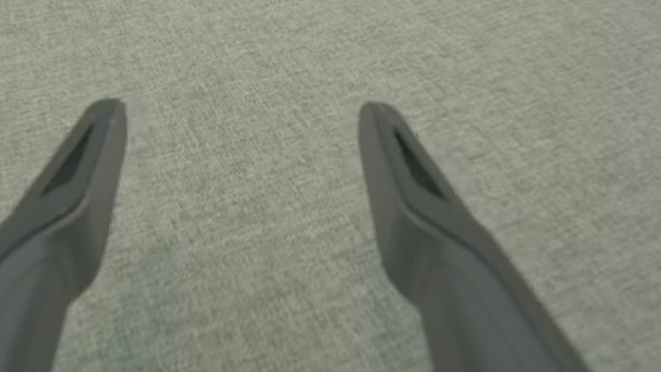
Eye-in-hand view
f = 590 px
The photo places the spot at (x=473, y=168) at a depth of 15 centimeters.
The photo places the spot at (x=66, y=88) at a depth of 15 centimeters.
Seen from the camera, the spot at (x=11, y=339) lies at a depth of 6 centimeters.
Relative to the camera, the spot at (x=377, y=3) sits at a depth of 20 centimeters.
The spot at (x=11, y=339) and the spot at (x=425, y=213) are 6 centimeters apart.
